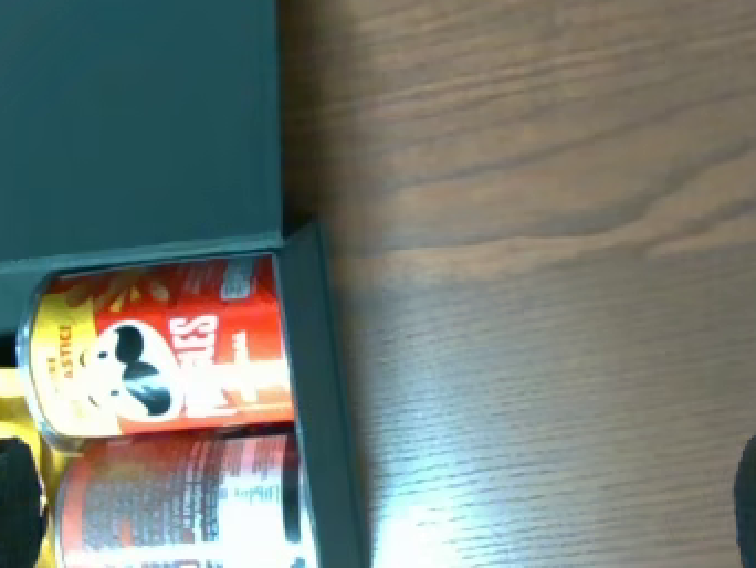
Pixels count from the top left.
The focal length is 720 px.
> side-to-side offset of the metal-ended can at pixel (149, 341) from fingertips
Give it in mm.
left: 82 millimeters
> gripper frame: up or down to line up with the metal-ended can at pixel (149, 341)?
down
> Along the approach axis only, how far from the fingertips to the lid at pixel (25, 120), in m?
0.181 meters
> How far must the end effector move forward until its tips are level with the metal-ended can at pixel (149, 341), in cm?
14.5 centimeters
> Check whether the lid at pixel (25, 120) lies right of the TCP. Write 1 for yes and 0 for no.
0
